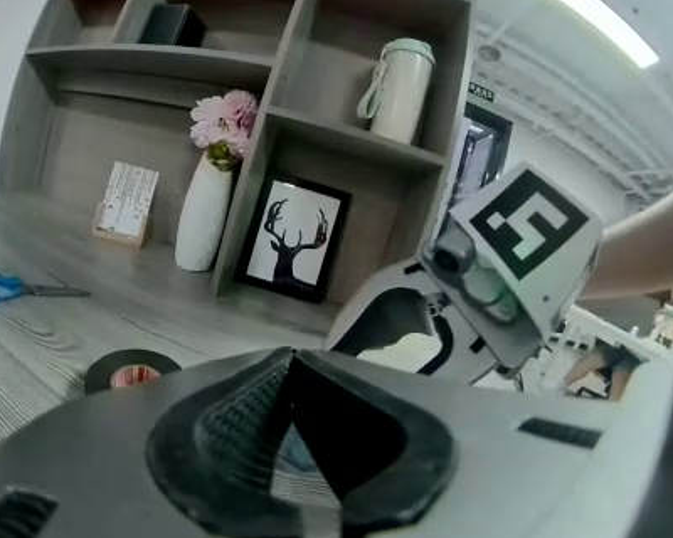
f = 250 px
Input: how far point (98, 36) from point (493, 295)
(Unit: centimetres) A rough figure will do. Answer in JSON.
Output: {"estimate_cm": 85}
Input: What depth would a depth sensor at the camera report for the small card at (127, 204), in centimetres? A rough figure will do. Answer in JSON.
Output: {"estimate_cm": 35}
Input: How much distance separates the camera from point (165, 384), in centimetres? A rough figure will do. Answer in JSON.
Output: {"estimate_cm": 6}
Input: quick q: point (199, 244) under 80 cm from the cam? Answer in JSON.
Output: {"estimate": true}
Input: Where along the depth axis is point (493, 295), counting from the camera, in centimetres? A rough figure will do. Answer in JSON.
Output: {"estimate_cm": 15}
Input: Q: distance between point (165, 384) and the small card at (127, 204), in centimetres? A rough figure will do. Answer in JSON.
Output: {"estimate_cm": 46}
